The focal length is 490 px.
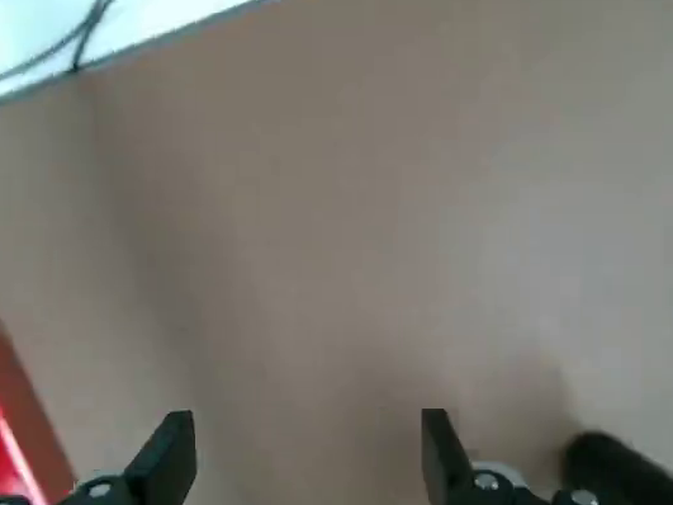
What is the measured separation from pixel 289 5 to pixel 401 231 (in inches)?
11.28

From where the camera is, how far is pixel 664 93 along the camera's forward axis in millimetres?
577

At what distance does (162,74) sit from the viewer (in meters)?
0.550

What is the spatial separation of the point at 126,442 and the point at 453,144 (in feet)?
1.692

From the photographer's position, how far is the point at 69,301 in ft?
1.840

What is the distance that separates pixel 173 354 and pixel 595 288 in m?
0.510

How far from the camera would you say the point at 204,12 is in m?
0.560

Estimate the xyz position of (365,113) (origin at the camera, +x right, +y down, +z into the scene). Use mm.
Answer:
(34, -160, 564)

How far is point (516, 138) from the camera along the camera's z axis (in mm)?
575

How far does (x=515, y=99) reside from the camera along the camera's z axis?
0.571m

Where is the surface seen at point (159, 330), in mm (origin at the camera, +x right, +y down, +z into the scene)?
(-205, 90, 566)

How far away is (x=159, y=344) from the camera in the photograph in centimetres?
56.7

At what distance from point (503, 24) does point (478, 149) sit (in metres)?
0.146

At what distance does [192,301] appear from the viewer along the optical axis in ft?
1.857

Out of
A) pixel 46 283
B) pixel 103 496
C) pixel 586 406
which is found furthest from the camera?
pixel 586 406

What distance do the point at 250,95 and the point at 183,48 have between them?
0.299 ft

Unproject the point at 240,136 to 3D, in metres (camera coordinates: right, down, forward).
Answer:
(-0.110, -0.132, 0.558)

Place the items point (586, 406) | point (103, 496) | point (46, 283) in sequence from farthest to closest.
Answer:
point (586, 406)
point (46, 283)
point (103, 496)

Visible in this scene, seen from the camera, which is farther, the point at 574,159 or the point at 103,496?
the point at 574,159

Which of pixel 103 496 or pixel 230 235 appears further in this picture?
pixel 230 235

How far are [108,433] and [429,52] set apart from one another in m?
0.576

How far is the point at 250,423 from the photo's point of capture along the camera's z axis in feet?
1.895
